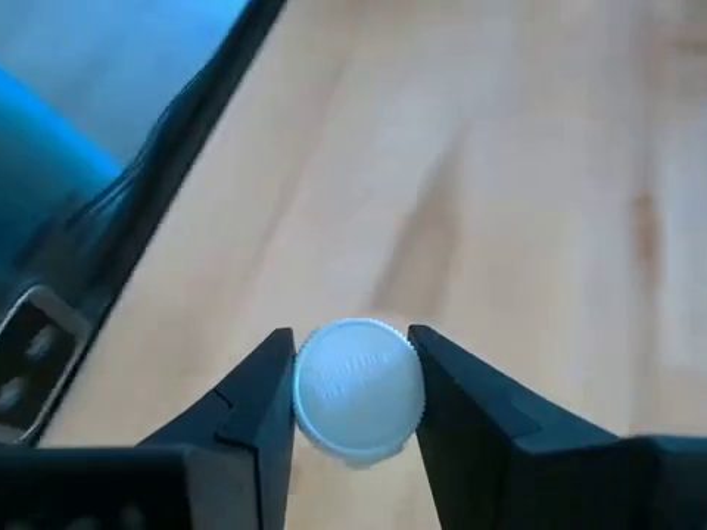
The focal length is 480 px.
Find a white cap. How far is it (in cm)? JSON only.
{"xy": [360, 376], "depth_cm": 9.1}
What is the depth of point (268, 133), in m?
0.24
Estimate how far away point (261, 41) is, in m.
0.27
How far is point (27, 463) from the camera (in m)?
0.03
